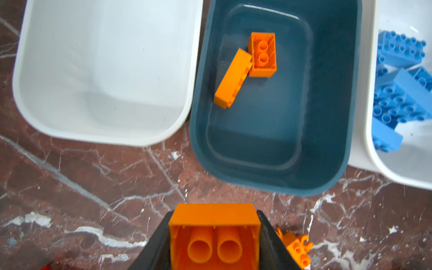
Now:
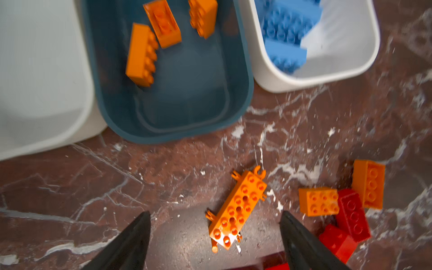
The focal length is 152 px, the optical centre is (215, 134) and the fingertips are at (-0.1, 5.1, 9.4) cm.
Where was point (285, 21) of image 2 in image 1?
[392, 101]
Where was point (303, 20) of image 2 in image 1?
[416, 109]
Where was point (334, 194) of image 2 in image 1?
out of view
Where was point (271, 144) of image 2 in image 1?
[324, 216]
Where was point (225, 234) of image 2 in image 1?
out of view
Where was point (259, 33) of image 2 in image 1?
[369, 110]
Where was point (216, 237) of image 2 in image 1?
out of view
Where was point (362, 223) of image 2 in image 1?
out of view
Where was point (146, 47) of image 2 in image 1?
[242, 75]
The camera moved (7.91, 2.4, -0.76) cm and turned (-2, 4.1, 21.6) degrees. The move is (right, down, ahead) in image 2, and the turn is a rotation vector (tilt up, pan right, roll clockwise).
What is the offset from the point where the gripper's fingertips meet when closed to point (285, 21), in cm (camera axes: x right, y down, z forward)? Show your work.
Match in image 1: (392, 101)
Lens distortion: small
Without the rotation = (392, 101) rotated by (2, -4.1, -21.6) degrees = (347, 41)
Shift in x = 347 − 285 = 62 px
Pixels from centre = 347 − 215 = 132 px
Depth = (focal length × move right − pixels from centre × move ahead) / shift = (152 × 7.91 − 132 × (-0.76)) / 62 = (1202.32 − (-100.32)) / 62 = 1302.64 / 62 = 21.0 cm
Right of the camera ≈ 9.8 cm
Down from the camera ≈ -14.6 cm
Offset = (right, down, depth) − fingertips = (9.8, -14.6, 21.0) − (-0.1, 5.1, 9.4) = (9.9, -19.7, 11.6) cm
Between the fingers? no
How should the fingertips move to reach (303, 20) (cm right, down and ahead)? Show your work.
Match in image 1: (416, 109)
Lens distortion: small
Without the rotation = (416, 109) rotated by (2, -4.1, -21.6) degrees = (369, 40)
Shift in x = 369 − 303 = 66 px
Pixels from centre = 369 − 215 = 154 px
Depth = (focal length × move right − pixels from centre × move ahead) / shift = (152 × 7.91 − 154 × (-0.76)) / 66 = (1202.32 − (-117.04)) / 66 = 1319.36 / 66 = 20.0 cm
Right of the camera ≈ 11.7 cm
Down from the camera ≈ -14.1 cm
Offset = (right, down, depth) − fingertips = (11.7, -14.1, 20.0) − (-0.1, 5.1, 9.4) = (11.8, -19.2, 10.6) cm
Between the fingers? no
